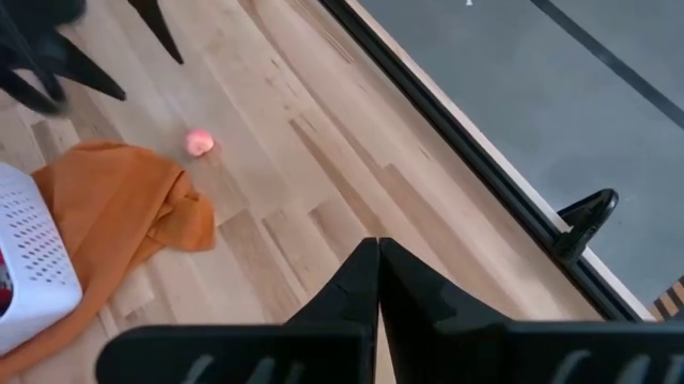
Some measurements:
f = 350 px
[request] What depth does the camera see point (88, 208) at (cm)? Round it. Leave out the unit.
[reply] 37
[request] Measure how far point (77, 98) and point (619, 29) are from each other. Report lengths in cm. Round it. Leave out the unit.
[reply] 210
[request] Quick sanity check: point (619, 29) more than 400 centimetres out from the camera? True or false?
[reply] false
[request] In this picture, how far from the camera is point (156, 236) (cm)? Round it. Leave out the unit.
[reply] 37
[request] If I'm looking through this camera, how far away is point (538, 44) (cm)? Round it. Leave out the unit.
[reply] 158
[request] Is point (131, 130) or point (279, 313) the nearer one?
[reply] point (279, 313)
